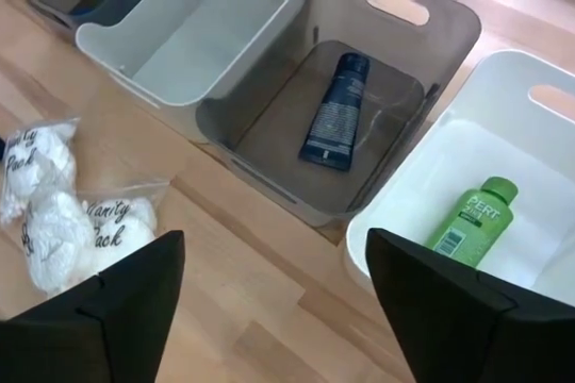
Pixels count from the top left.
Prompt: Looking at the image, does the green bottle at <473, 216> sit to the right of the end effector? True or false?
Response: true

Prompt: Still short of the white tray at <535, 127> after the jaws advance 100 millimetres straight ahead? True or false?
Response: true

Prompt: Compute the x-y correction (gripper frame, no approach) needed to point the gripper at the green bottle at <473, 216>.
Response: 15.3 centimetres right, then 5.2 centimetres down

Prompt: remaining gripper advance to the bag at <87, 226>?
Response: 14.6 centimetres

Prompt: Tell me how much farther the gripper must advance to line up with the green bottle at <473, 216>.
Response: 13.5 centimetres

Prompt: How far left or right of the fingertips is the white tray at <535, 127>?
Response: 21.3 centimetres right

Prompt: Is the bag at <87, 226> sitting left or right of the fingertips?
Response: left

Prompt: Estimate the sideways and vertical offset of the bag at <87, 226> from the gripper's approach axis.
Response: 13.7 centimetres left, then 6.5 centimetres down

